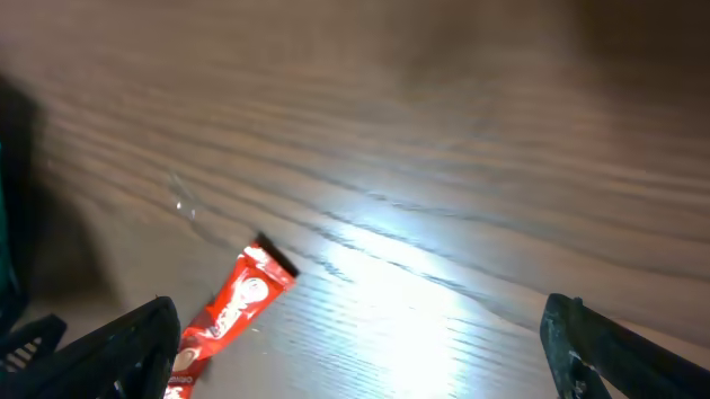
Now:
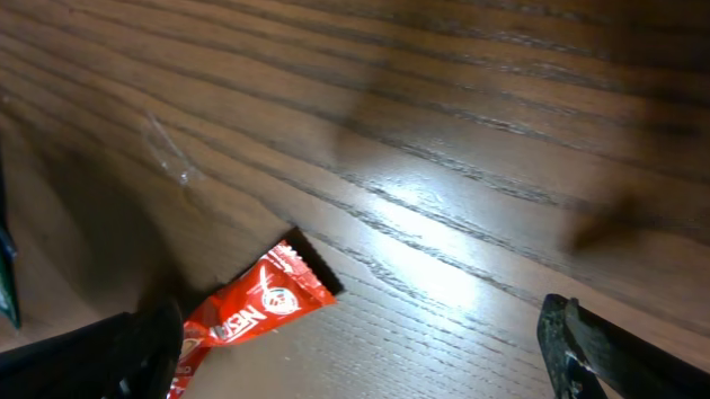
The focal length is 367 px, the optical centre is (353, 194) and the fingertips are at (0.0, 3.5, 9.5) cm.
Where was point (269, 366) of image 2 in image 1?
[251, 365]
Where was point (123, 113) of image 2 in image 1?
[150, 171]
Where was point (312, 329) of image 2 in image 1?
[283, 322]
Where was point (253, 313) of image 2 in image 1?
[236, 304]
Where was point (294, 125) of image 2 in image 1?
[275, 174]
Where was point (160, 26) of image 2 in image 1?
[185, 115]
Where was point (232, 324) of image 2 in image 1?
[222, 318]
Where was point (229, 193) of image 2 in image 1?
[226, 223]
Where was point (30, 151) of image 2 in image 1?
[65, 201]
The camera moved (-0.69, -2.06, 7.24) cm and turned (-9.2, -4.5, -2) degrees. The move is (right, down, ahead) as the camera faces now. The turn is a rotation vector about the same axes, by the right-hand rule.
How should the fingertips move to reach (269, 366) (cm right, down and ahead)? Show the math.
Match in image 1: (251, 365)
Lens distortion: small
Corrected for the turn = (251, 365) rotated by (9.2, 4.5, 2) degrees = (282, 293)
Parallax in y = 293 − 366 = -73 px
Pixels from centre = 293 − 194 = 99 px
Depth = (focal length × move down − pixels from centre × move ahead) / parallax = (367 × (-2.06) − 99 × 7.24) / (-73) = (-756.02 − 716.76) / (-73) = -1472.78 / (-73) = 20.2 cm
Right of the camera = (x − centre x) × depth / focal length = (269 − 353) × 20.2 / 367 = -4.6 cm
Down from the camera = (y − centre y) × depth / focal length = (366 − 194) × 20.2 / 367 = 9.5 cm
Offset = (right, down, depth) − fingertips = (-4.6, 9.5, 20.2) − (0.0, 3.5, 9.5) = (-4.6, 6.0, 10.7) cm
Between the fingers? no
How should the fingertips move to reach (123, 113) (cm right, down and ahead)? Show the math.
Match in image 1: (150, 171)
Lens distortion: small
Corrected for the turn = (150, 171) rotated by (9.2, 4.5, 2) degrees = (184, 106)
Parallax in x = 184 − 123 = 61 px
Pixels from centre = 184 − 353 = -169 px
Depth = (focal length × move right − pixels from centre × move ahead) / parallax = (367 × (-0.69) − (-169) × 7.24) / 61 = (-253.23 − (-1223.56)) / 61 = 970.33 / 61 = 15.9 cm
Right of the camera ≈ -10.1 cm
Down from the camera ≈ -3.6 cm
Offset = (right, down, depth) − fingertips = (-10.1, -3.6, 15.9) − (0.0, 3.5, 9.5) = (-10.1, -7.1, 6.4) cm
Between the fingers? no
